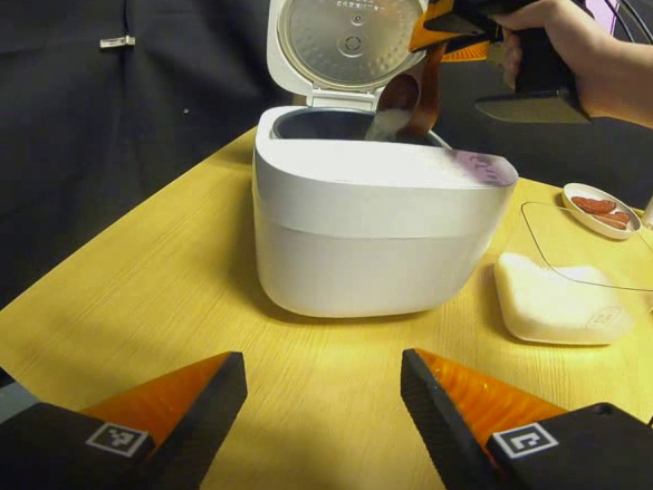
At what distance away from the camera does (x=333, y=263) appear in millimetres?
283

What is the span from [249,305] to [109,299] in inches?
5.83

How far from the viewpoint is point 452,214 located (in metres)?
0.259

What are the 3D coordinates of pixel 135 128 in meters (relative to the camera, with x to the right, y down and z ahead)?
(-0.514, -0.337, 0.809)

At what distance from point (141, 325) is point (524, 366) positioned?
1.257 feet

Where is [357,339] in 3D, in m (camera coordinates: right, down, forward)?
(0.030, 0.105, 0.335)

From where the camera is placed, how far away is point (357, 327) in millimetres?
348

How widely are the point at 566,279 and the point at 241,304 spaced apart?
0.415m

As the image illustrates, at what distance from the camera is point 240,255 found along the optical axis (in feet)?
1.366

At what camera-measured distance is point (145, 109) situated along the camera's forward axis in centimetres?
78.6

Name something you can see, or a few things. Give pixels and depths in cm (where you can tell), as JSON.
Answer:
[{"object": "yellow wooden worktop", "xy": [127, 278], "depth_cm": 34.9}, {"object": "white oval rice cooker", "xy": [377, 234], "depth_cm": 26.5}, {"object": "dark reddish-brown wooden spoon", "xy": [406, 95]}]

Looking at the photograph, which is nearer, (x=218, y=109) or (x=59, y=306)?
(x=59, y=306)

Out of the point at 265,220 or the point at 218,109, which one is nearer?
the point at 265,220

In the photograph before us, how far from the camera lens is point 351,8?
0.360m

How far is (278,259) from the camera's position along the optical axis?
28.9 centimetres

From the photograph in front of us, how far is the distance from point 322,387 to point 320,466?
3.22 inches

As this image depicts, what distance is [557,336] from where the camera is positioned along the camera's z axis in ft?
1.059

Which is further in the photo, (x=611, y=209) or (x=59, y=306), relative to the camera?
(x=611, y=209)
